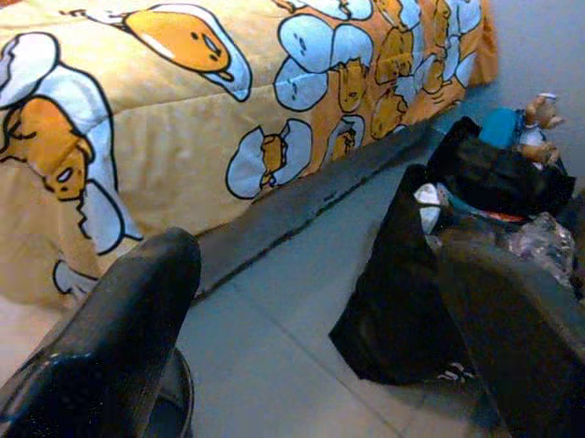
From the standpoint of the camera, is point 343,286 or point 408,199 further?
point 343,286

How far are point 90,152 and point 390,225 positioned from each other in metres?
0.59

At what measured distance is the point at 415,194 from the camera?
83.8 cm

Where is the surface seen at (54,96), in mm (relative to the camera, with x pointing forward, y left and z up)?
(426, 272, 137)

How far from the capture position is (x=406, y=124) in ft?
3.44

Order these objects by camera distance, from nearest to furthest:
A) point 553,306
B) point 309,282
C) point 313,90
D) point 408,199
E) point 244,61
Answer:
point 553,306 → point 244,61 → point 313,90 → point 408,199 → point 309,282

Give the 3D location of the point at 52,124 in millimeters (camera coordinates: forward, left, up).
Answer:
(427, 275, 105)

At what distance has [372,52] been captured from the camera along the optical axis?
2.530ft

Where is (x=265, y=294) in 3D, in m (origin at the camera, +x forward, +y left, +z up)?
(0.919, 0.066, -0.192)

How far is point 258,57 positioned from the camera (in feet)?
1.89

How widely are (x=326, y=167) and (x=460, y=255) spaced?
0.85 meters

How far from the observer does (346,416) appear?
748 mm

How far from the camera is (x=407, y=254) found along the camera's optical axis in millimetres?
719

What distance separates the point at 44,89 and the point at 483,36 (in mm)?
1177

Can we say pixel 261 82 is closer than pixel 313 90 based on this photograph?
Yes

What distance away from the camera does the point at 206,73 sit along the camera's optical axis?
518 mm

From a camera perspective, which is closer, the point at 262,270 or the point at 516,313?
the point at 516,313

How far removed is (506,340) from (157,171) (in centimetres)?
48.5

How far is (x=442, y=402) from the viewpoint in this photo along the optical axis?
0.79 metres

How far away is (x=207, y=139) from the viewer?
1.762 feet

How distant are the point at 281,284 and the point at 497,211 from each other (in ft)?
1.85

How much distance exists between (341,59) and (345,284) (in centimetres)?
54.1

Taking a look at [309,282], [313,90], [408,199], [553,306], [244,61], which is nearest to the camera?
[553,306]
